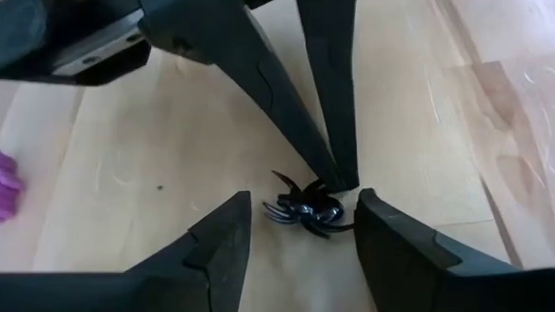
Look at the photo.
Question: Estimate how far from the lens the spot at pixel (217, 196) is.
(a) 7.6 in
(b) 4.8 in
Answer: b

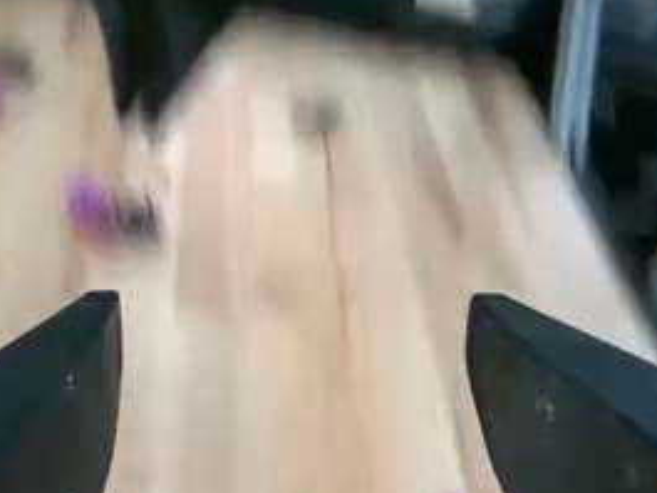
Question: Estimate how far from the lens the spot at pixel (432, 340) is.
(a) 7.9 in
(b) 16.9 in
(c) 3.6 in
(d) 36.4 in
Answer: b

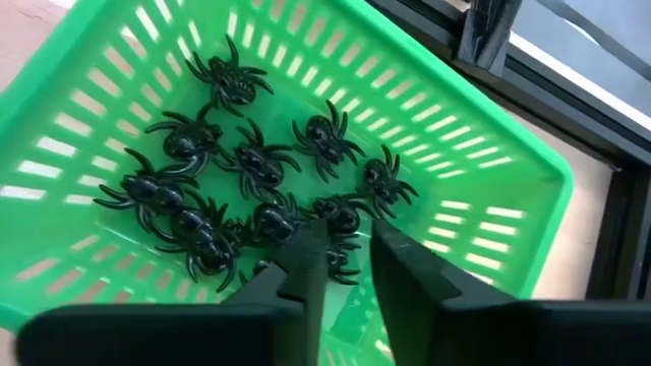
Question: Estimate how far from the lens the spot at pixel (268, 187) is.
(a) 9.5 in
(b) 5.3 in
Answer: b

